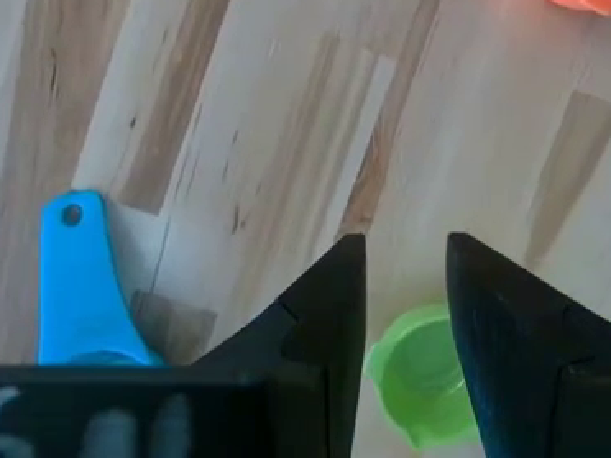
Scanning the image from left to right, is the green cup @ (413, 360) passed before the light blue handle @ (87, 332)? no
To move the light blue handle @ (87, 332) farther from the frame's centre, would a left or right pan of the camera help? right
